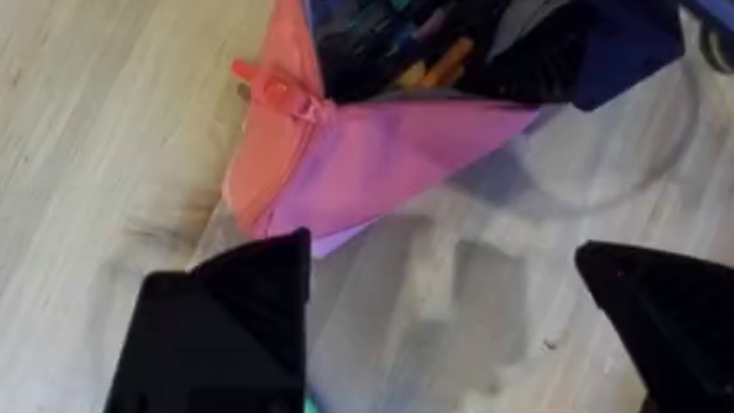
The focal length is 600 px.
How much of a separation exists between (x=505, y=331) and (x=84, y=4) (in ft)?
1.085

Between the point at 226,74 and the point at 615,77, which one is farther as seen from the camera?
the point at 226,74

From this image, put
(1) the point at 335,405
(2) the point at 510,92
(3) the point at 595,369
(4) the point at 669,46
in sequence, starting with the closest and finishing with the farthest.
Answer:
1. (4) the point at 669,46
2. (2) the point at 510,92
3. (1) the point at 335,405
4. (3) the point at 595,369

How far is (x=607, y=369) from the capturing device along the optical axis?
1.242 ft

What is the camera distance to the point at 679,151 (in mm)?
402

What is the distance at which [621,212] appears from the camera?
1.287 feet

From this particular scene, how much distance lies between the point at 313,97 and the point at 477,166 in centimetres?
14.7

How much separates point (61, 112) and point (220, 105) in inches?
3.82

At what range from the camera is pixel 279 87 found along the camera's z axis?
0.280 metres

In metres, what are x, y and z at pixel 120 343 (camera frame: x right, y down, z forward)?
(-0.146, 0.081, 0.341)

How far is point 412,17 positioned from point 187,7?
0.141 meters

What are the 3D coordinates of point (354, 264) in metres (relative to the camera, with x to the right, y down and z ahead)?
(-0.008, 0.036, 0.365)

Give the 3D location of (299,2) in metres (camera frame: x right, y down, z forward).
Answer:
(-0.032, -0.094, 0.276)

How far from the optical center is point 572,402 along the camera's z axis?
14.70 inches

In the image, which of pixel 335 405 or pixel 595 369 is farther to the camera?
pixel 595 369

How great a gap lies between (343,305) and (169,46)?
0.635ft

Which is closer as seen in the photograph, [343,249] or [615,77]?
[615,77]

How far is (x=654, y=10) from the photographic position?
0.261 m

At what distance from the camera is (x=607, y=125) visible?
15.65 inches

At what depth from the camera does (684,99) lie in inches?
16.03

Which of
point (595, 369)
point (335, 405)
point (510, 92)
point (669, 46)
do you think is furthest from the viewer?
point (595, 369)

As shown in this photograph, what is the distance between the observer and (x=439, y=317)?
0.368 m

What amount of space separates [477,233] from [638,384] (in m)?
0.133
